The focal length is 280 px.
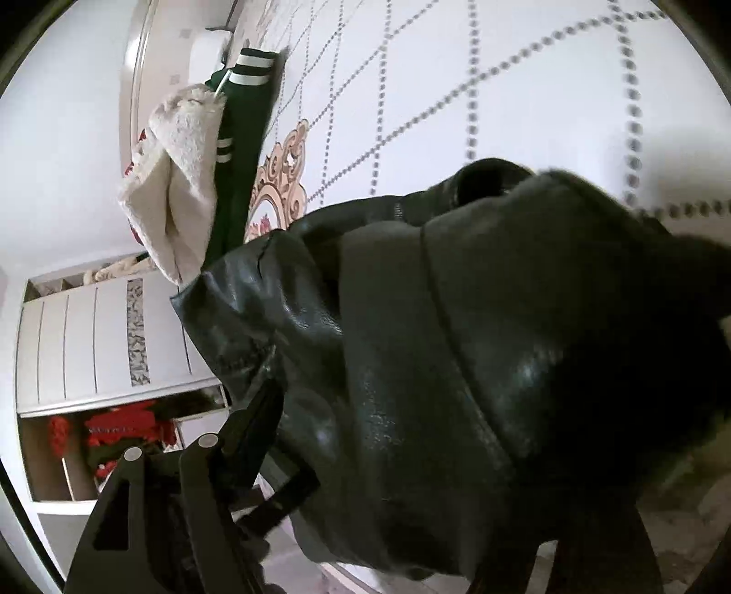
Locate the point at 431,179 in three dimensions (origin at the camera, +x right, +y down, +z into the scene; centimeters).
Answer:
(2.7, -5.4, 10.4)

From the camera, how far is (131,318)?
1587 millimetres

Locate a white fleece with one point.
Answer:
(178, 183)

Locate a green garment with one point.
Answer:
(242, 151)

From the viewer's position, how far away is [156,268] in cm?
183.6

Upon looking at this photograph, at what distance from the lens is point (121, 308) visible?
157.7 cm

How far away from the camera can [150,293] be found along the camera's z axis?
1.736 metres

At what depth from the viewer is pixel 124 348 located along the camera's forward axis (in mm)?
1479

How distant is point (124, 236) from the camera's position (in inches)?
66.13

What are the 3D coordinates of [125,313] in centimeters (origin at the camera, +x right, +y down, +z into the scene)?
(-178.0, 0.2, 157.7)

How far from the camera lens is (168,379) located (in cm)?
155.8

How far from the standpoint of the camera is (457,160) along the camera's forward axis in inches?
3.59
